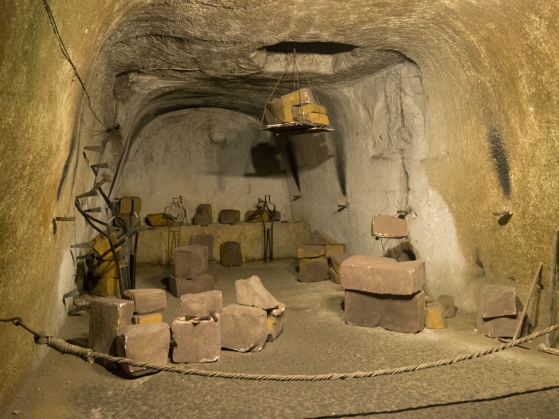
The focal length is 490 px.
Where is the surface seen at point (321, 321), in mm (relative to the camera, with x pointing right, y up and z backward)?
(458, -1236, -5438)

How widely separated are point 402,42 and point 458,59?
717 mm

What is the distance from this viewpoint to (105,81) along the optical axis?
214 inches

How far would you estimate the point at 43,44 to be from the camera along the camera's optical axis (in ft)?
9.43

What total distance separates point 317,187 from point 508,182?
4.44m

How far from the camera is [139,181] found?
9403 millimetres

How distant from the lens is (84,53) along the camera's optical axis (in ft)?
12.3

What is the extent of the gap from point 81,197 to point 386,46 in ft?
12.4

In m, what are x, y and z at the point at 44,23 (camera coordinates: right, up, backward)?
(-1.34, 1.06, -2.80)

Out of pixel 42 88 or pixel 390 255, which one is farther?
pixel 390 255

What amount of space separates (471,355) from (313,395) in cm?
112

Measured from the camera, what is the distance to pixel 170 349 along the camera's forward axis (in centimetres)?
448

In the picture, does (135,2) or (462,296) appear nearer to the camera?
(135,2)

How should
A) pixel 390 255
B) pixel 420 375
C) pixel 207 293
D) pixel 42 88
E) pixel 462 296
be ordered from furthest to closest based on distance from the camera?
pixel 390 255, pixel 462 296, pixel 207 293, pixel 420 375, pixel 42 88

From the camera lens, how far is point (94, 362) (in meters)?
4.20

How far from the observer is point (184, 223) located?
965 centimetres

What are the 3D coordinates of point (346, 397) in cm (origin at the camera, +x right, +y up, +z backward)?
(47, -133, -347)

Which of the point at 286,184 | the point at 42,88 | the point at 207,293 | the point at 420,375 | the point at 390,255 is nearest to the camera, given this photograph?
the point at 42,88

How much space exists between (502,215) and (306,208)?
4.99 metres

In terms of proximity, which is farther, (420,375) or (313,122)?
(313,122)

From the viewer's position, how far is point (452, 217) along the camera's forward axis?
18.3ft

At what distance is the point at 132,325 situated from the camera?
4.02 metres

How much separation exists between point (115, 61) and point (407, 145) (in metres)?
3.63
